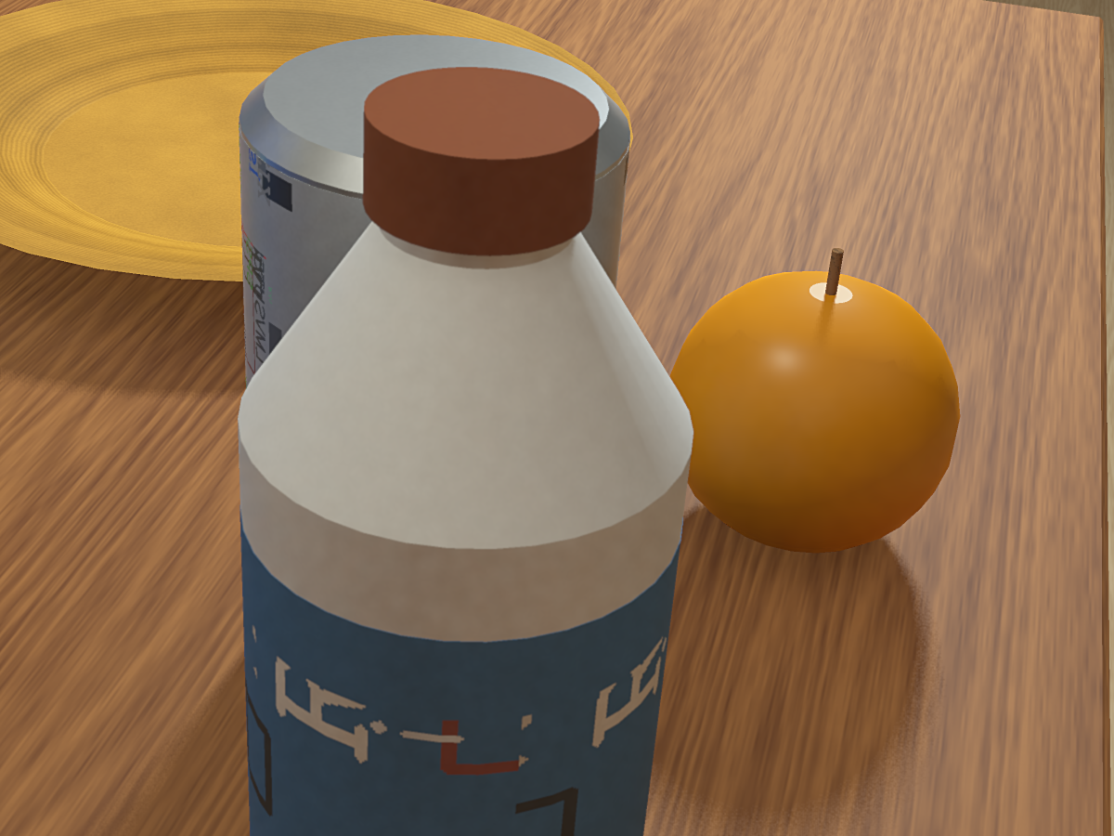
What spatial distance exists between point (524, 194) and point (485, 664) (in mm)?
62

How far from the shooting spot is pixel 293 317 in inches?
11.79

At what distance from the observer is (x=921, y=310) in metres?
0.51

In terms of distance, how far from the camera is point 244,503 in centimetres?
25.0

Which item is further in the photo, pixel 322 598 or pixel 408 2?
pixel 408 2

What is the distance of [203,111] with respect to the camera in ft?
1.94

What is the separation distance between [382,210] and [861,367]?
0.17m

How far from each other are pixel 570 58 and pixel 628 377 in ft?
1.27

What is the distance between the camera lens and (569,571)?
23.4 cm

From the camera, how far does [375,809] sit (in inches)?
9.98

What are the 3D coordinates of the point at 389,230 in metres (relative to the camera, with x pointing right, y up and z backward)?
(-0.021, 0.023, -0.228)

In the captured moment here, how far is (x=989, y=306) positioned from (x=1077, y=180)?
0.10 meters

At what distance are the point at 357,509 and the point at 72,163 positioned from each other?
1.159 ft

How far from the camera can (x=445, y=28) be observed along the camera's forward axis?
2.088 feet

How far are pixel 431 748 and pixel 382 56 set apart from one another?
132 millimetres

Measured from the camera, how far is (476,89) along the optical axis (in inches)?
9.31

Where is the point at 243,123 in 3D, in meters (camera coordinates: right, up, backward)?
(-0.052, 0.049, -0.300)

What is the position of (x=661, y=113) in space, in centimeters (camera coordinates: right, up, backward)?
(3.6, 10.5, -62.5)

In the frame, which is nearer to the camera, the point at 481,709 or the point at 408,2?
the point at 481,709

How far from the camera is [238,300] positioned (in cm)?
49.3

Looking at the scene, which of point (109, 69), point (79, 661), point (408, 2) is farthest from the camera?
point (408, 2)

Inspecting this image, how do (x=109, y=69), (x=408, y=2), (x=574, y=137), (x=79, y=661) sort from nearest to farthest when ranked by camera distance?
(x=574, y=137) → (x=79, y=661) → (x=109, y=69) → (x=408, y=2)
